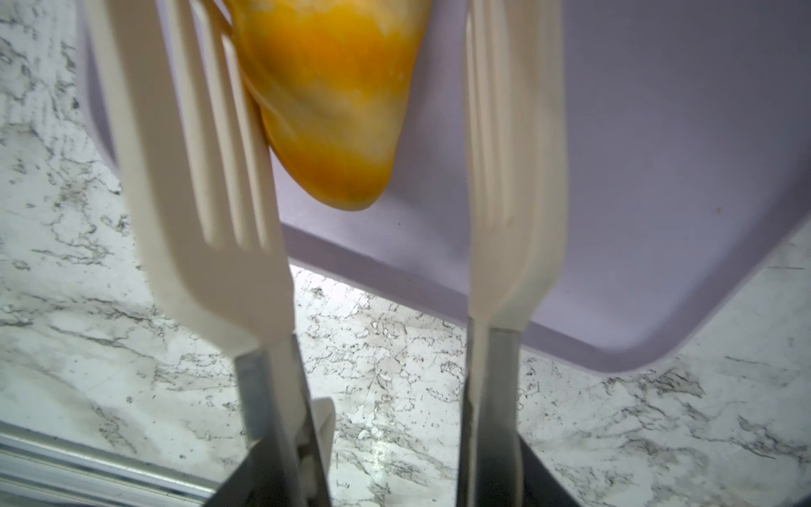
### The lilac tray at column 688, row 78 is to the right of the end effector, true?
yes

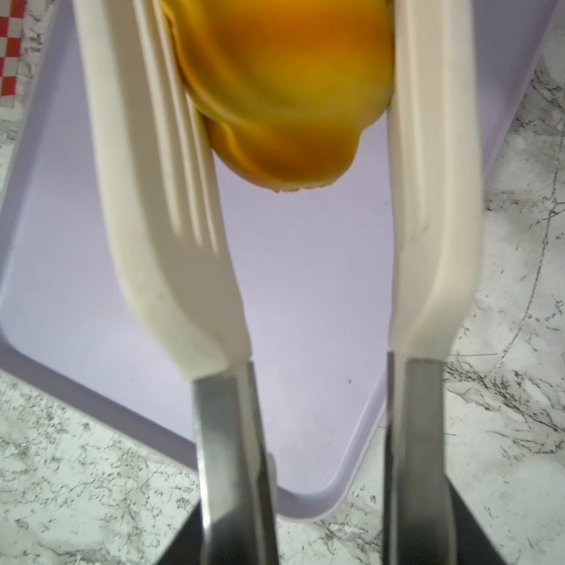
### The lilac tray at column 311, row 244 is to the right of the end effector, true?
no

